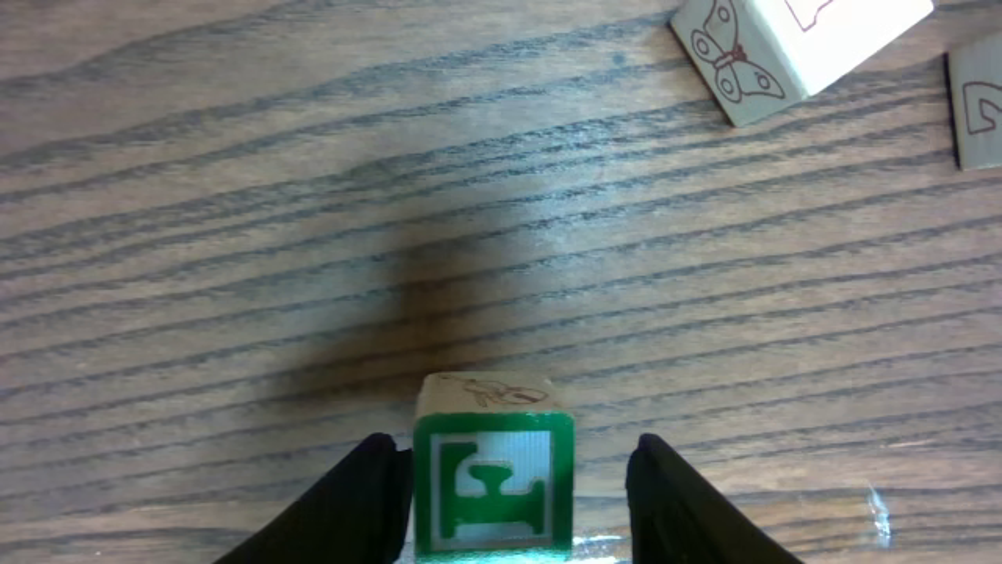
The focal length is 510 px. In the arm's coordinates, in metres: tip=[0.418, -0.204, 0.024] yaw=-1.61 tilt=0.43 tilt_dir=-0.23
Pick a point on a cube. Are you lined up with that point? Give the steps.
Cube: at (495, 423)
Spot straight below the gripper: (497, 462)
Error right in the picture ≈ -0.001 m
Error up in the picture ≈ 0.011 m
Picture right, in the arm's axes = (cos(yaw), sin(yaw)) = (cos(-1.61), sin(-1.61)) = (-0.039, -0.999)
Picture up, in the arm's axes = (-sin(yaw), cos(yaw)) = (0.999, -0.039)
Move = error right × picture right + error up × picture up = -0.001 × (-0.039, -0.999) + 0.011 × (0.999, -0.039) = (0.011, 0.001) m
Target = tip + move = (0.418, -0.204) + (0.011, 0.001) = (0.429, -0.203) m
Length of the move = √(0.011² + 0.001²) = 0.011 m
Lined up (within 0.02 m)? 0.011 < 0.02, so yes
